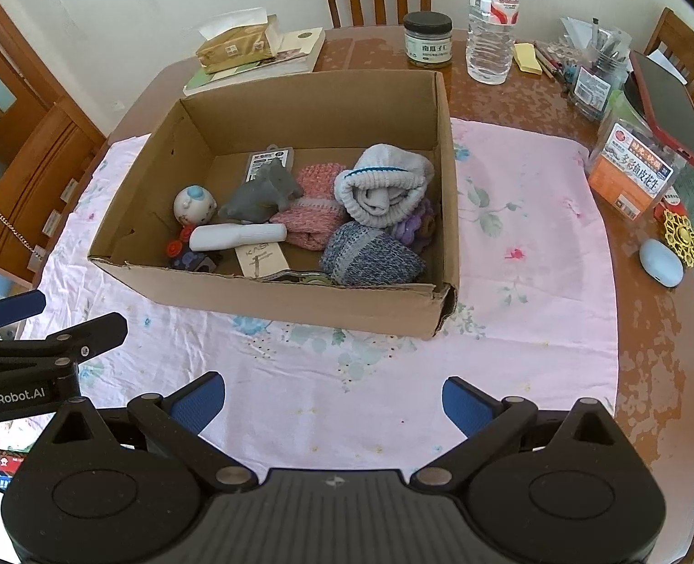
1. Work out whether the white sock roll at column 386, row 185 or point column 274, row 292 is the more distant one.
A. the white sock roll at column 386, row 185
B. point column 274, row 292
A.
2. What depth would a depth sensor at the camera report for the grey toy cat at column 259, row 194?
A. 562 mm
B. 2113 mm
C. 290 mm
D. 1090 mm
C.
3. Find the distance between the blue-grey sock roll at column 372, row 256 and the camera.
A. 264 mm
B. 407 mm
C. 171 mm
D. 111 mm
A.
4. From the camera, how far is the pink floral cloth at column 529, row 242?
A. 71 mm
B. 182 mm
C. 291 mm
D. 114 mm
C.
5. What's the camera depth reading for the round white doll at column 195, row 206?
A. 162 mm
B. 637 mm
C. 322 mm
C.
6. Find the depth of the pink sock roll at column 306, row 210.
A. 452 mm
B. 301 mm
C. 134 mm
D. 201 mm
B.
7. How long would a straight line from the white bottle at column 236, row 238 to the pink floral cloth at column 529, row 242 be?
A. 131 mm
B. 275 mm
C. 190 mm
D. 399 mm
B.
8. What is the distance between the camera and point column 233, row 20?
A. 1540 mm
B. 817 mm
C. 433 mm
C.
